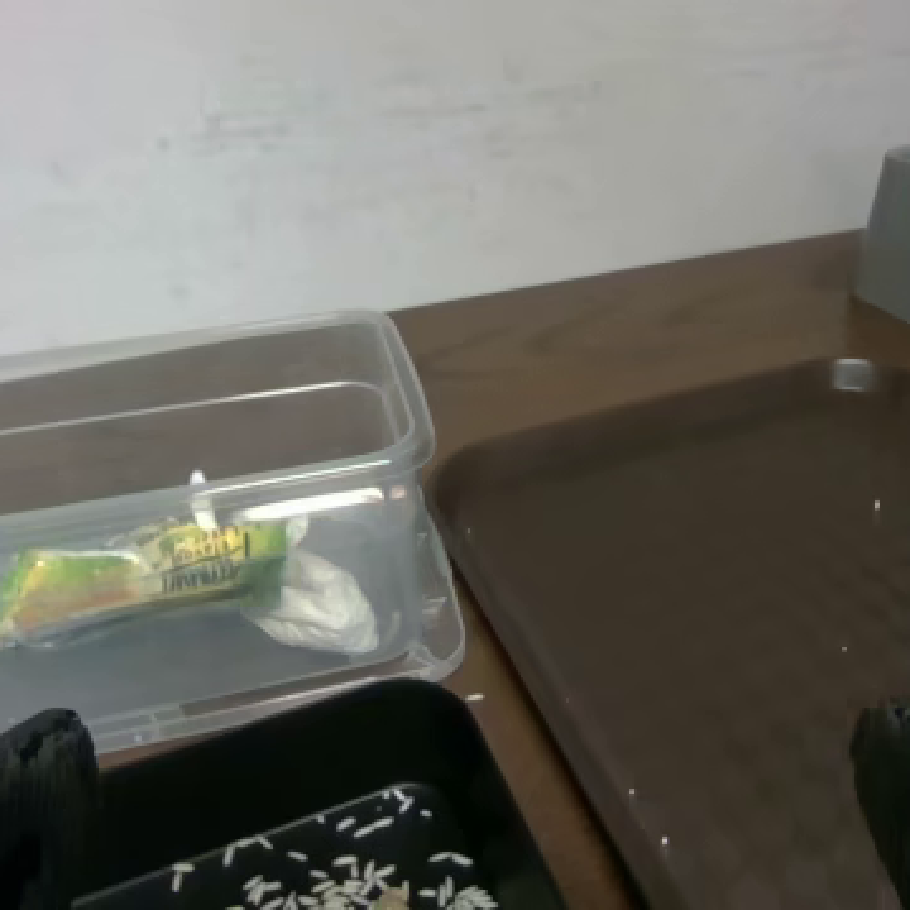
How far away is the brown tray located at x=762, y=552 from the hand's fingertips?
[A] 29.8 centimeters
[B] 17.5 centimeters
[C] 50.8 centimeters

A

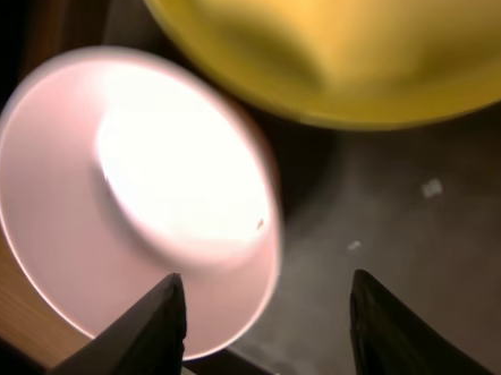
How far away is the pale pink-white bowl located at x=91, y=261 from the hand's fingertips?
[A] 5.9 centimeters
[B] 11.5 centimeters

B

